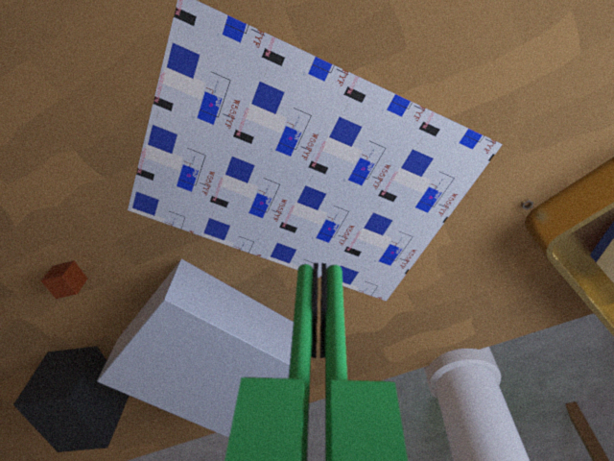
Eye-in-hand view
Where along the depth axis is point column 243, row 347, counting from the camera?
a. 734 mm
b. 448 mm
b
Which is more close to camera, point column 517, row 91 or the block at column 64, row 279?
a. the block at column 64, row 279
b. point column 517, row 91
b
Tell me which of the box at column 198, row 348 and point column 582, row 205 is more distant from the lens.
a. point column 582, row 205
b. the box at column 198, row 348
b
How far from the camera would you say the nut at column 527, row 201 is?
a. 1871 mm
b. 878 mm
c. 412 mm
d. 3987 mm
c
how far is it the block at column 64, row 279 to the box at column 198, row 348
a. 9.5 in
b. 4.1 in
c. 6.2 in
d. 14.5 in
c
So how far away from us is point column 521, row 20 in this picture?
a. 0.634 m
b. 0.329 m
b
